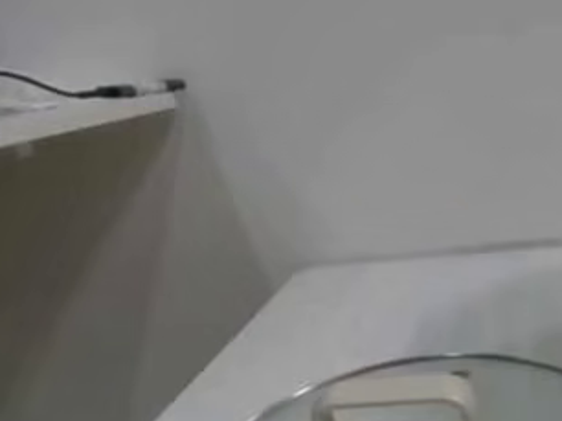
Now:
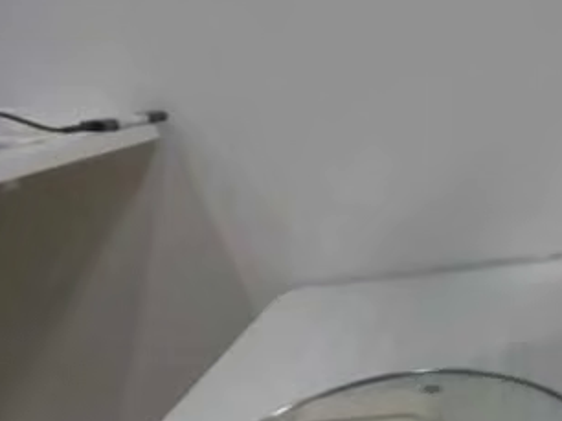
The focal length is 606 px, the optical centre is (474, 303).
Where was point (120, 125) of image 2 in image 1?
[136, 92]
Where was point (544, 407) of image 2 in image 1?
out of view
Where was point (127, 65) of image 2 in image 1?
[145, 30]
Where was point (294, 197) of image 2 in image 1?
[314, 172]
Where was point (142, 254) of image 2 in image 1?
[156, 228]
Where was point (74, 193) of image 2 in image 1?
[88, 163]
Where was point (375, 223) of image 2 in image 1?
[397, 201]
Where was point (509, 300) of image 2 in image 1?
[536, 284]
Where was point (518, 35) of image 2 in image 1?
[554, 6]
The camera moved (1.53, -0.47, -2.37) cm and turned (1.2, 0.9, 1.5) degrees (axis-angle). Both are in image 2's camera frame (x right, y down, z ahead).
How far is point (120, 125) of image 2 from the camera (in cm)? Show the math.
Match in image 1: (136, 92)
Lens distortion: small
Corrected for the turn = (136, 92) rotated by (-1.2, -0.9, -1.5) degrees = (121, 113)
Parallax in y = 113 - 125 = -12 px
Pixels from centre = 113 - 303 = -190 px
Depth = (focal length * move down - pixels from centre * move ahead) / parallax = (606 * (-0.47) - (-190) * (-2.37)) / (-12) = (-284.82 - 450.3) / (-12) = -735.12 / (-12) = 61.3 cm
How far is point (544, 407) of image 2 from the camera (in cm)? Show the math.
Match in image 1: out of view, so can't triangulate
Depth ≈ 41.8 cm
